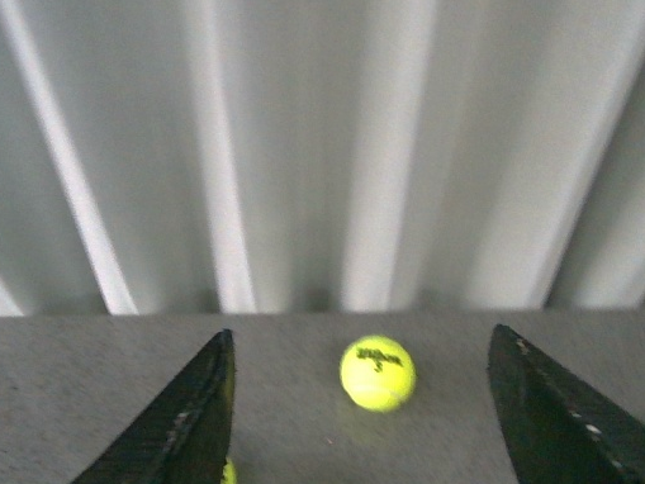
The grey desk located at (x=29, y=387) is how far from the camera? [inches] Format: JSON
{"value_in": 19.4}
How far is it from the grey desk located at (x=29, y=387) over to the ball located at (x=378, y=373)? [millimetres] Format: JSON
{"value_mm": 345}
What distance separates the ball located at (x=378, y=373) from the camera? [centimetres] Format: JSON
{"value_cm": 46.5}
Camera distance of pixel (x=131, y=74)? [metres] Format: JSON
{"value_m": 0.415}
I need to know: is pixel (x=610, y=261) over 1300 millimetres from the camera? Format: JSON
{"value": false}
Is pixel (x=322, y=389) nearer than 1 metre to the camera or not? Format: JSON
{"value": true}
